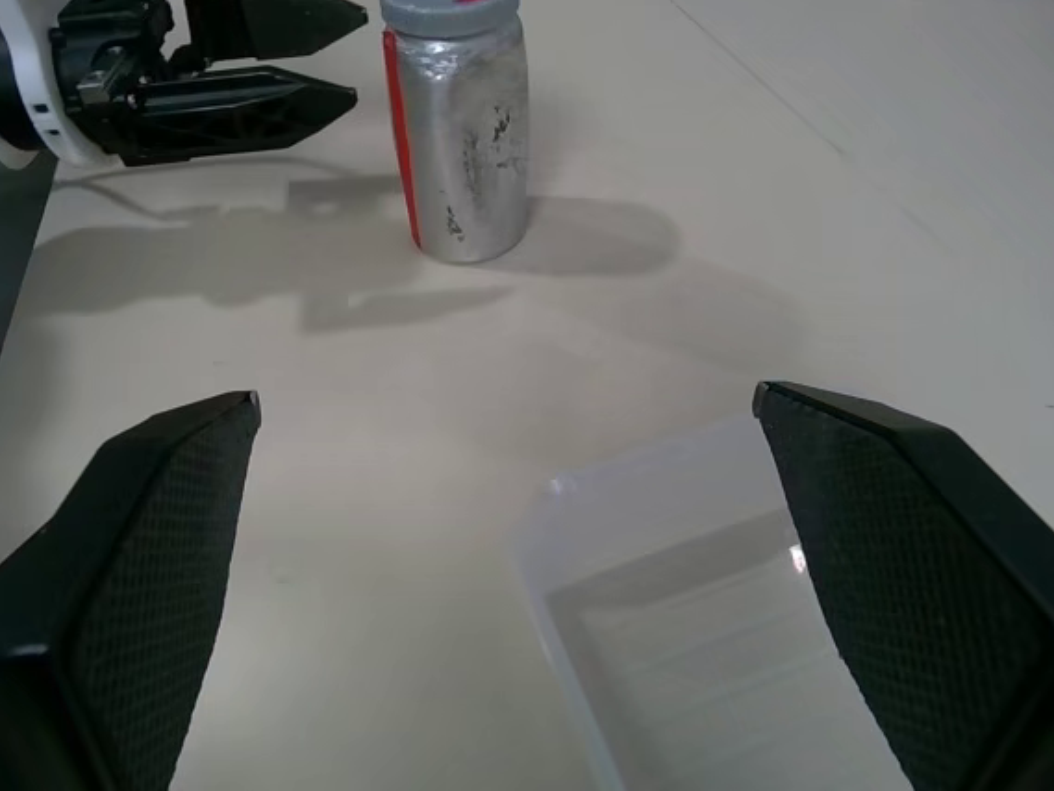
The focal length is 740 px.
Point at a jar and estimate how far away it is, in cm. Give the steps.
Pixel: (458, 125)
Edges: (392, 117), (528, 103)
Size in pixels = sqrt((528 - 392)^2 + (117 - 103)^2) = 137 px
Physical size ≈ 5.5 cm
Distance = focal length * physical size / size in pixels = 740 * 5.5 / 137 = 29.7 cm
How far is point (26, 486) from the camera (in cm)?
27.5
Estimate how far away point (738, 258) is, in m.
0.33
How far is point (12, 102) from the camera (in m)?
0.27
